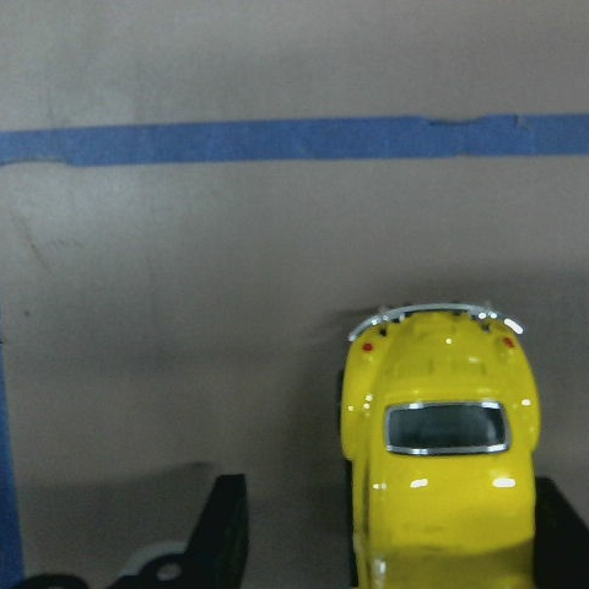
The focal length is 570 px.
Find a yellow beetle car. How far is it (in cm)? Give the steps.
Location: (438, 404)
Edges: (342, 446), (535, 446)
Size in pixels = 535 - 342 = 193 px
Real size: about 4.3 cm
Depth = focal length * real size / size in pixels = 570 * 4.3 / 193 = 12.7 cm
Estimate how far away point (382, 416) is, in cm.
12.5
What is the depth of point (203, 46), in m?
0.145
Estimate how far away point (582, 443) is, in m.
0.153
